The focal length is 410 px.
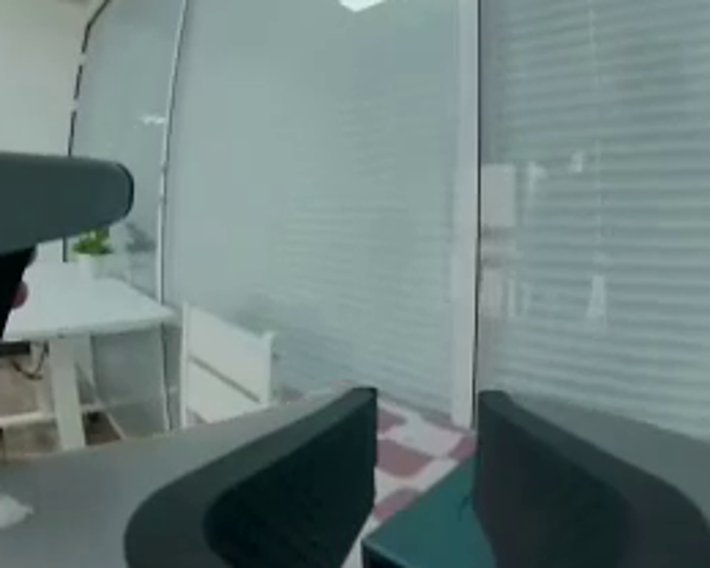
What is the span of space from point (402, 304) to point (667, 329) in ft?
1.202

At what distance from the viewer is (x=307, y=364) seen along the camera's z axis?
80.5cm

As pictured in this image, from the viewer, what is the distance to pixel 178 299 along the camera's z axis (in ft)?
3.927

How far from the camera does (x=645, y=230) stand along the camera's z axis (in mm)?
380

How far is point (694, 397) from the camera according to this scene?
363mm

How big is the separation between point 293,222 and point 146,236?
80.9 cm

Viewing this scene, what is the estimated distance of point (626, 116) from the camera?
14.63 inches

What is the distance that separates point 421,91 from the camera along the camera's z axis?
0.559 meters

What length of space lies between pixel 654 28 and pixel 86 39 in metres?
3.343

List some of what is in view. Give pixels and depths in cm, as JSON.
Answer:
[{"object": "checkered tabletop", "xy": [435, 451], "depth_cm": 49.9}, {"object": "teal lid", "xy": [449, 544], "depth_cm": 26.7}]

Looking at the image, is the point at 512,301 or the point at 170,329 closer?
the point at 512,301

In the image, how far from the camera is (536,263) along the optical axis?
1.568 ft

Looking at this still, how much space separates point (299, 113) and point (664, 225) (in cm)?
65.7

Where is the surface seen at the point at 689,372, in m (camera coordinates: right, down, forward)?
(0.355, 0.115, 0.365)

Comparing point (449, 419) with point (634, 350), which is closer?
point (634, 350)

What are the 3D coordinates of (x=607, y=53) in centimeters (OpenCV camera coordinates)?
(29.1, -26.5, 37.2)

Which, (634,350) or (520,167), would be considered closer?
(634,350)

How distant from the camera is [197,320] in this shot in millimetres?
863
